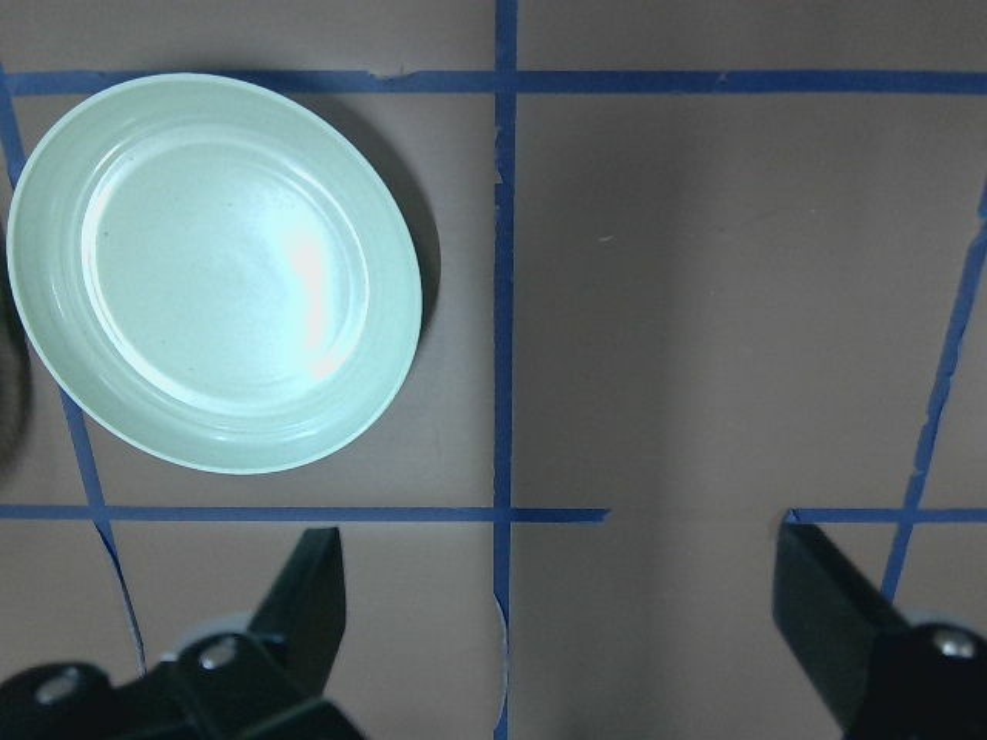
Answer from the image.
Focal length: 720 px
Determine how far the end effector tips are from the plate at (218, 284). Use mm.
270

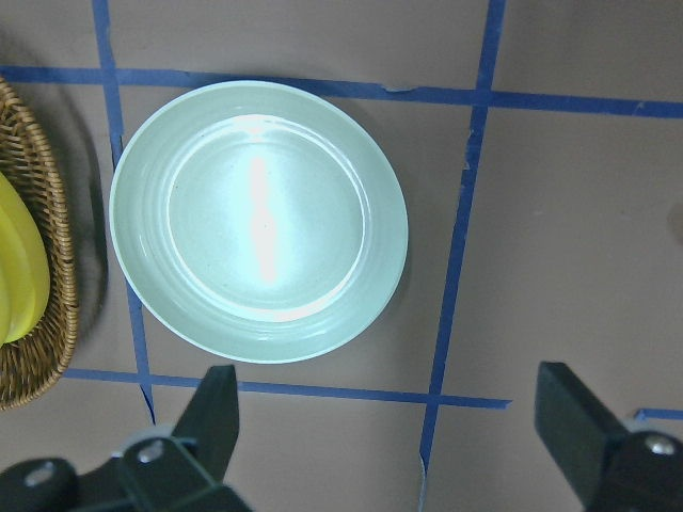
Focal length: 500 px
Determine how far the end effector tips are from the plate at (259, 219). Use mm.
210

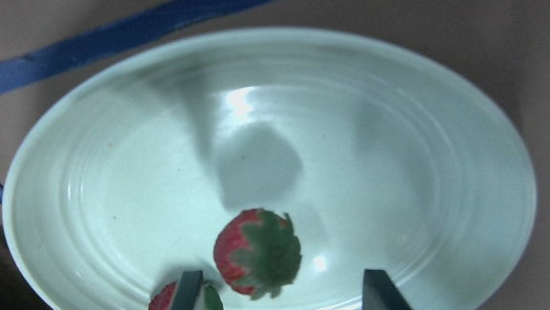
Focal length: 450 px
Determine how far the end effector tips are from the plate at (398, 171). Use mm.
62

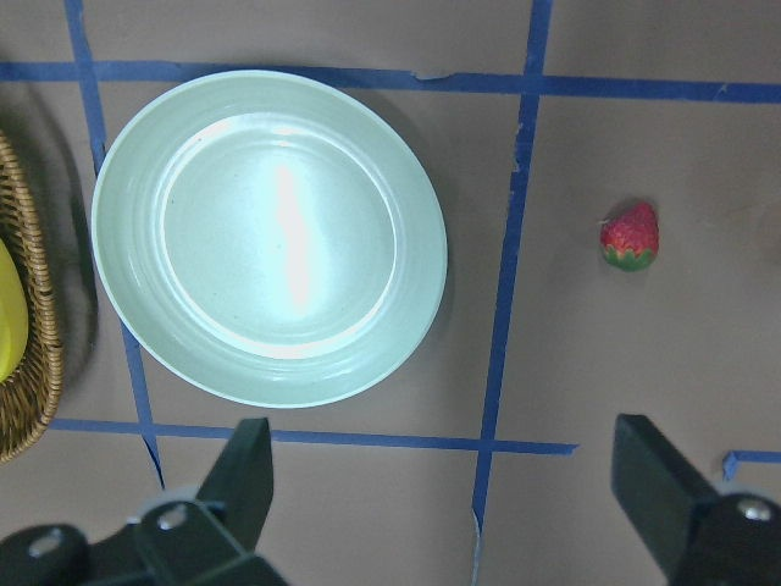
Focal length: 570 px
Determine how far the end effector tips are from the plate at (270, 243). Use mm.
206

